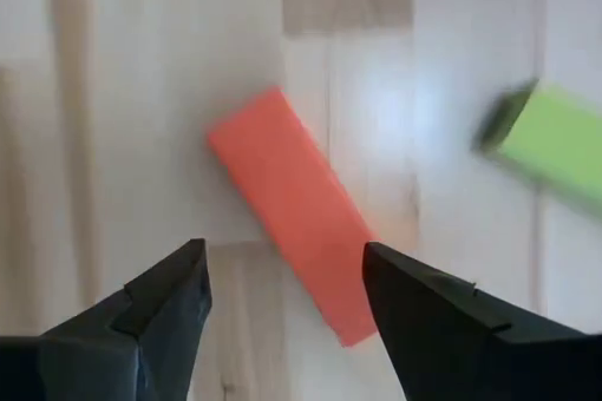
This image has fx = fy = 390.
the long red block located at (263, 146) horizontal offset from tool tip: Left by 0.007 m
the green block located at (549, 133) horizontal offset from tool tip: Right by 0.084 m
the green block located at (549, 133) along-axis offset from the gripper tips: 0.024 m
